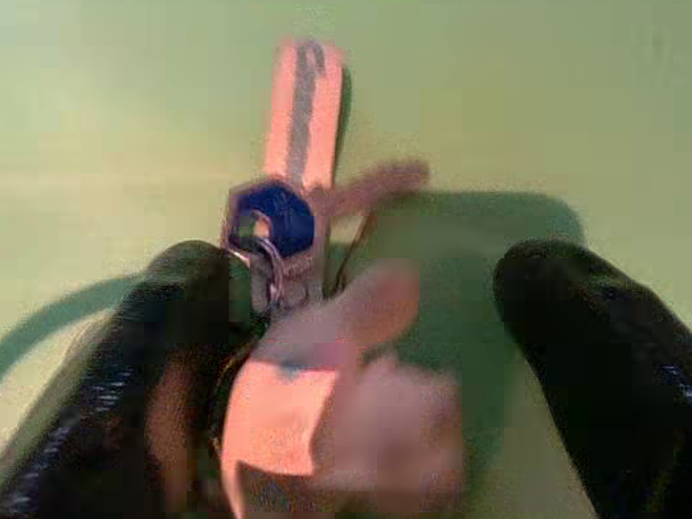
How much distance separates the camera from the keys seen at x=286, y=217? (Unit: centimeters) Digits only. 10.2
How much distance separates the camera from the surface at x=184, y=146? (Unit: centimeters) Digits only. 11.2
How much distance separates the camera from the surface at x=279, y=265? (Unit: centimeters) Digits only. 9.9
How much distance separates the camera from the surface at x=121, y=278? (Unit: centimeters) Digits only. 10.2
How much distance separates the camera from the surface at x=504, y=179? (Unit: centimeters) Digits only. 11.4
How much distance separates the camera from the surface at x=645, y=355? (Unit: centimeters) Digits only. 6.7
